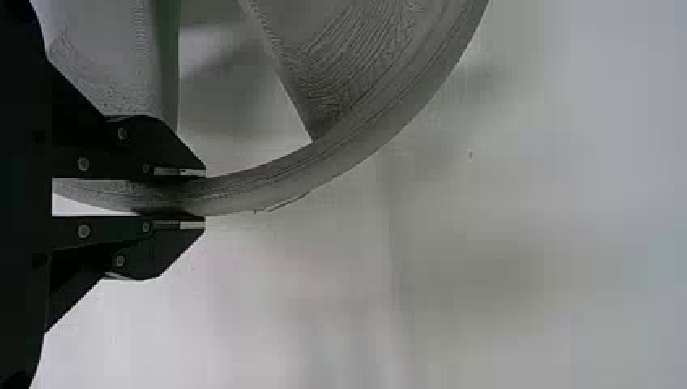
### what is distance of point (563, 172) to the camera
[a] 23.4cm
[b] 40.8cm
[a] 23.4cm

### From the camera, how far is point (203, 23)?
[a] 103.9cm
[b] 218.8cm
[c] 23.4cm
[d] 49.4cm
[c] 23.4cm

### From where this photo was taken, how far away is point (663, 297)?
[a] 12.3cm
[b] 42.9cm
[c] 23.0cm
[c] 23.0cm

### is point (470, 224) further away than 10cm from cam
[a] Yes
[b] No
[a] Yes

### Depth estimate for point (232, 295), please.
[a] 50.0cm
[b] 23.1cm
[b] 23.1cm

